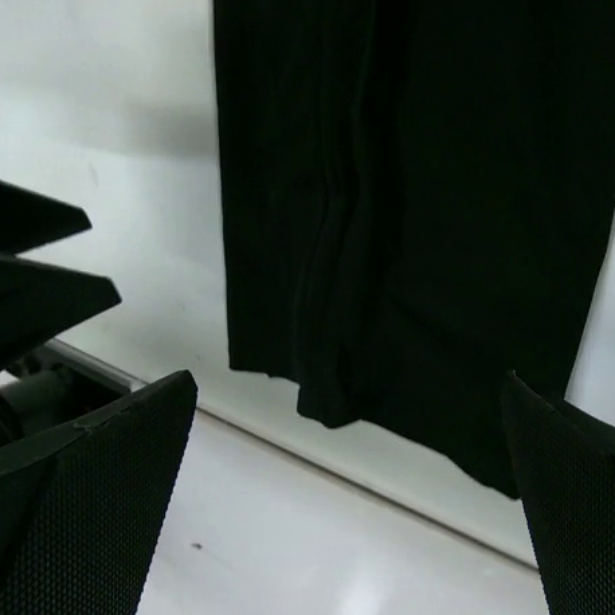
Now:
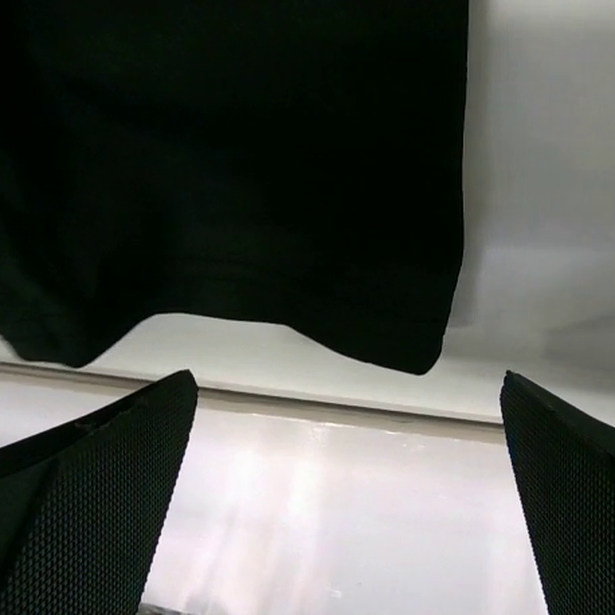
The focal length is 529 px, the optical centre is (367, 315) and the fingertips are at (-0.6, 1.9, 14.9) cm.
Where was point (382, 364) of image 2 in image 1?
[502, 491]
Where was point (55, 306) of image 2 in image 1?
[339, 392]
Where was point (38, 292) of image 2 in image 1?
[336, 382]
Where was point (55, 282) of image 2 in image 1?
[344, 380]
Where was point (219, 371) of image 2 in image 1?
[376, 474]
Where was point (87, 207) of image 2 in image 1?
[370, 351]
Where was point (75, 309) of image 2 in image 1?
[347, 397]
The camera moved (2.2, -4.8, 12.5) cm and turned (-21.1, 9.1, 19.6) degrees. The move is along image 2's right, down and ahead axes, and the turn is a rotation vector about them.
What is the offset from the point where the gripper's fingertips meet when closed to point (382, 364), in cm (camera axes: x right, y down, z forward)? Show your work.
In image 1: (502, 491)
Lens distortion: small
With the camera's turn undone = (502, 491) rotated by (21.1, -9.1, -19.6) degrees = (428, 254)
Parallax in y = 254 - 364 = -110 px
Pixels from centre = 254 - 315 = -61 px
Depth = (focal length * move down - pixels from centre * move ahead) / parallax = (529 * (-4.8) - (-61) * 12.5) / (-110) = (-2539.2 - (-762.5)) / (-110) = -1776.7 / (-110) = 16.2 cm
Right of the camera = (x - centre x) * depth / focal length = (382 - 367) * 16.2 / 529 = 0.5 cm
Down from the camera = (y - centre y) * depth / focal length = (364 - 315) * 16.2 / 529 = 1.5 cm
Offset = (right, down, depth) - fingertips = (0.5, 1.5, 16.2) - (-0.6, 1.9, 14.9) = (1.1, -0.4, 1.3) cm
Between the fingers? maybe
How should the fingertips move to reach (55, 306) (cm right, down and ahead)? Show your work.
In image 1: (339, 392)
Lens distortion: small
With the camera's turn undone = (339, 392) rotated by (21.1, -9.1, -19.6) degrees = (248, 218)
Parallax in x = 248 - 55 = 193 px
Pixels from centre = 248 - 367 = -119 px
Depth = (focal length * move right - pixels from centre * move ahead) / parallax = (529 * 2.2 - (-119) * 12.5) / 193 = (1163.8 - (-1487.5)) / 193 = 2651.3 / 193 = 13.7 cm
Right of the camera = (x - centre x) * depth / focal length = (55 - 367) * 13.7 / 529 = -8.1 cm
Down from the camera = (y - centre y) * depth / focal length = (306 - 315) * 13.7 / 529 = -0.2 cm
Offset = (right, down, depth) - fingertips = (-8.1, -0.2, 13.7) - (-0.6, 1.9, 14.9) = (-7.5, -2.1, -1.2) cm
Between the fingers? no
